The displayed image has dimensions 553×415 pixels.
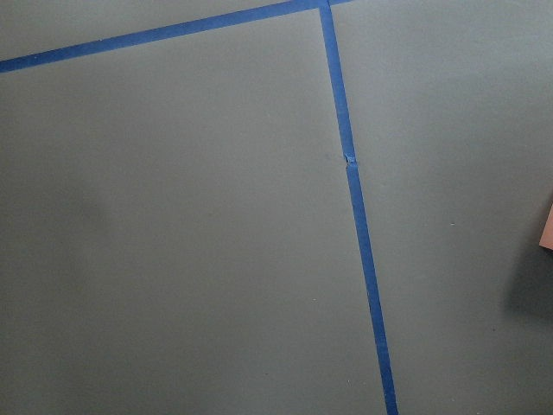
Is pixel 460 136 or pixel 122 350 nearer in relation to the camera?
pixel 460 136

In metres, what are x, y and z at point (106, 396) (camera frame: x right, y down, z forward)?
(-0.157, 0.173, 0.371)

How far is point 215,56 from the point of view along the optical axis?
0.342 metres

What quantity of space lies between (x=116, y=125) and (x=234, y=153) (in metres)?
0.106

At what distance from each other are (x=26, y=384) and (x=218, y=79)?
331mm

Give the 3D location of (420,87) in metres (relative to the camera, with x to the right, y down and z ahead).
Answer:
(0.121, -0.103, 0.339)

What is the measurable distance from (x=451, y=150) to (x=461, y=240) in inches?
3.08

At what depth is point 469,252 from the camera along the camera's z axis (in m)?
0.349

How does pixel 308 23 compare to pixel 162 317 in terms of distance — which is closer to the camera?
pixel 308 23

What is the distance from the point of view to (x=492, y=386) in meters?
0.359

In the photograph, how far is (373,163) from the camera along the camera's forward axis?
34.6 centimetres

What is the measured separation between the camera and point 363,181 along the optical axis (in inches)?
13.68

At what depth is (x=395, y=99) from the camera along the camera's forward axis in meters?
0.341

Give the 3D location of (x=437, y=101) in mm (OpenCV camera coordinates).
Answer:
(136, -91, 339)

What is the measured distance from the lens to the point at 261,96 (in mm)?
343

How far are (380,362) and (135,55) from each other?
344mm

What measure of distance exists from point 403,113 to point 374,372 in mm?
229

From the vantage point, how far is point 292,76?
34.1 cm

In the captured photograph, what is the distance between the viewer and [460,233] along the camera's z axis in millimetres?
348

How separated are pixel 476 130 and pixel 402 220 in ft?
0.319
